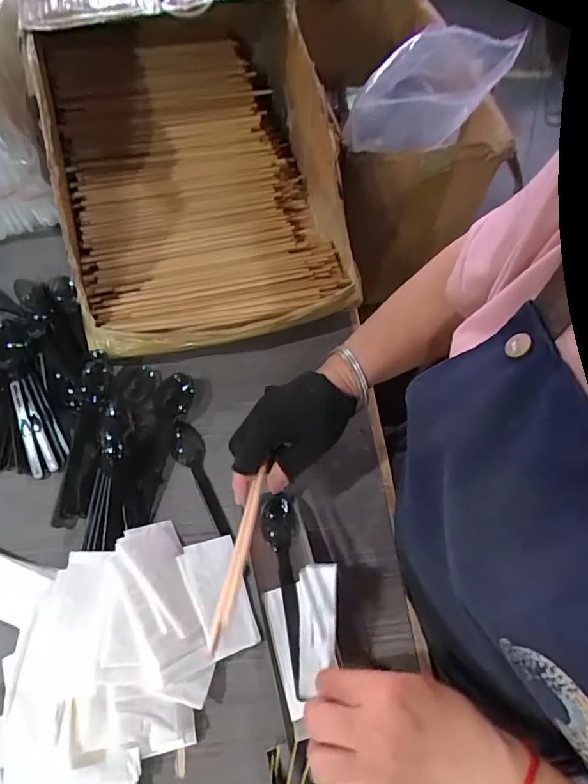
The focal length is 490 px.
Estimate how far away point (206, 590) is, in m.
0.418
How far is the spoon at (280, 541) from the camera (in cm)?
42.6
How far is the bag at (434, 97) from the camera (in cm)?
68.1
